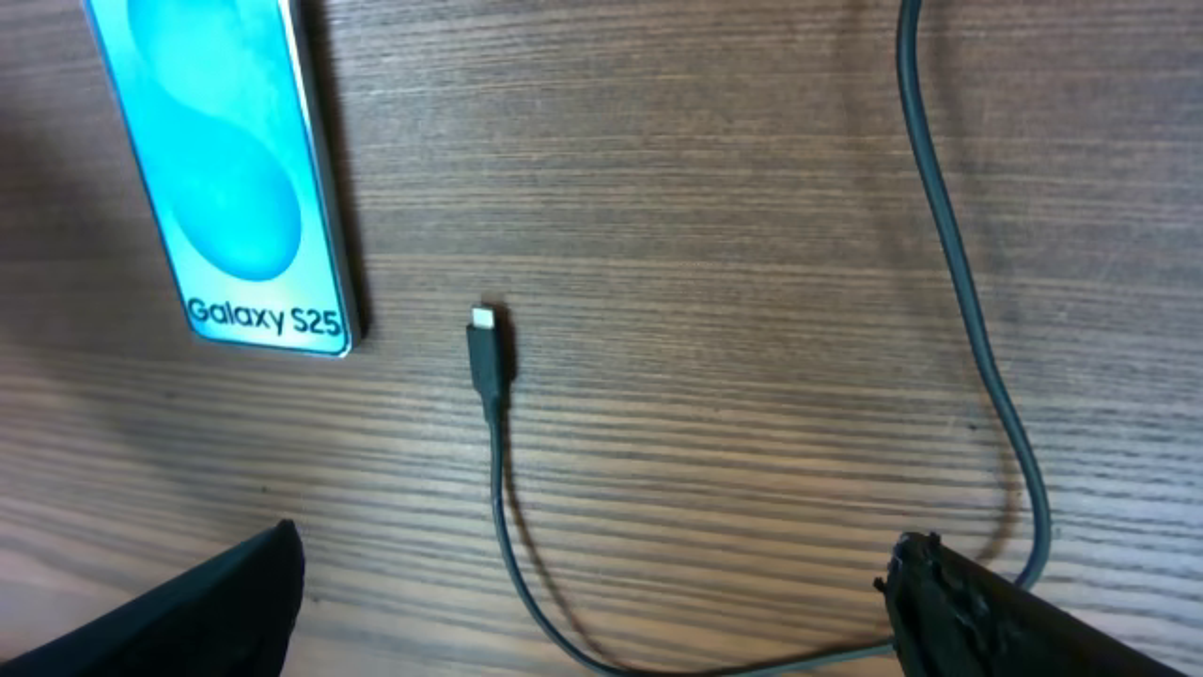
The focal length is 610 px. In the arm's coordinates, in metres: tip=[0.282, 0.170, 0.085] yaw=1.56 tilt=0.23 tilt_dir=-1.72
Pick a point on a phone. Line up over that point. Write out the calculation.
Phone: pixel (207, 57)
Where the gripper would land: (669, 332)
Offset right in the image ≈ -0.136 m
Offset up in the image ≈ 0.076 m
Image right, in the arm's axes = (cos(yaw), sin(yaw)) = (cos(1.56), sin(1.56)) = (0.011, 1.000)
Image up, in the arm's axes = (-sin(yaw), cos(yaw)) = (-1.000, 0.011)
Move = offset right × image right + offset up × image up = -0.136 × (0.011, 1.000) + 0.076 × (-1.000, 0.011) = (-0.077, -0.135) m
Target = tip + move = (0.282, 0.170) + (-0.077, -0.135) = (0.205, 0.035) m
Distance to move = √((-0.077)² + (-0.135)²) = 0.155 m
Lined up before the move (within 0.02 m)? 0.155 ≥ 0.02, so no
